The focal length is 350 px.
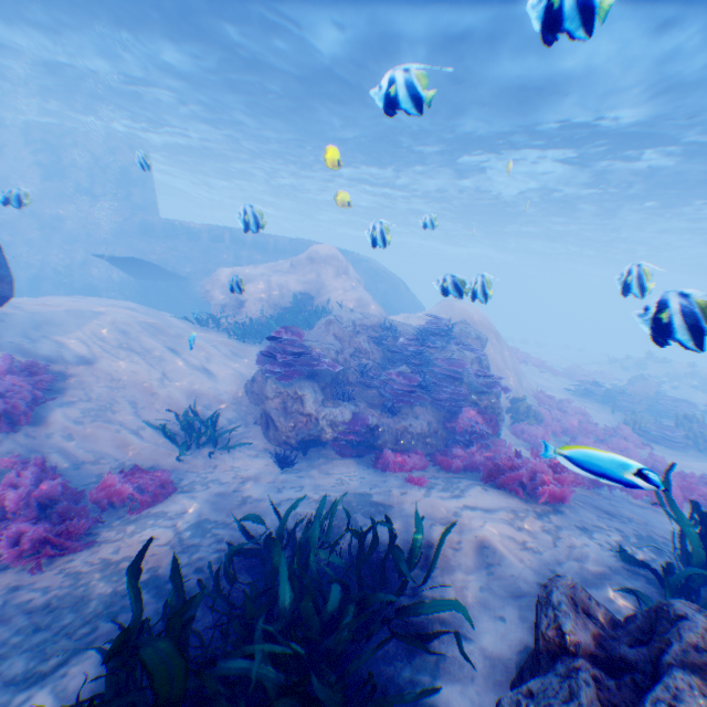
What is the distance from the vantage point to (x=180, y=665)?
2363 millimetres

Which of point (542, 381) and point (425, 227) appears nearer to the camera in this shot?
point (425, 227)

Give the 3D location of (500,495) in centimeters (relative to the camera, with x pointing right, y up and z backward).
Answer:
(250, -240, -598)

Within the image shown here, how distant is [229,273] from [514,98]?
579 inches

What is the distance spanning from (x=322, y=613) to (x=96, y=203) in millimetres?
27028

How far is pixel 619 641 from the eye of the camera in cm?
269

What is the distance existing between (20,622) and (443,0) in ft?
52.6

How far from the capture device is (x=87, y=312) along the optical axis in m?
10.1

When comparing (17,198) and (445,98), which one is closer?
(17,198)

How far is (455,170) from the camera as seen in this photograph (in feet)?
78.1

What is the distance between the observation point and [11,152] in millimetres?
21250

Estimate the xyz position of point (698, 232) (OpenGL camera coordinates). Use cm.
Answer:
(2856, 1001, -2925)

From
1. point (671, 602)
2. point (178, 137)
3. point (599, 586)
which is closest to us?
point (671, 602)

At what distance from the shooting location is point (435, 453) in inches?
314

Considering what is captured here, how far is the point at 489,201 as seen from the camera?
29594 millimetres

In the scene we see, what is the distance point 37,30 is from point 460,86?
18.1 m

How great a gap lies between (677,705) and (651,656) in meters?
0.52

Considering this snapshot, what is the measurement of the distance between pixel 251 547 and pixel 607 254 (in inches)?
2113

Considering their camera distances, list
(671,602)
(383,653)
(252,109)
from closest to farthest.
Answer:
1. (671,602)
2. (383,653)
3. (252,109)

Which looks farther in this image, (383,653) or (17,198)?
(17,198)

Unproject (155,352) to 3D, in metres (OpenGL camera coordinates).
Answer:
(-5.63, 0.02, -10.03)

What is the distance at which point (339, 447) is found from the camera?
845 cm

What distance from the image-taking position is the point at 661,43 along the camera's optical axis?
10.8 meters
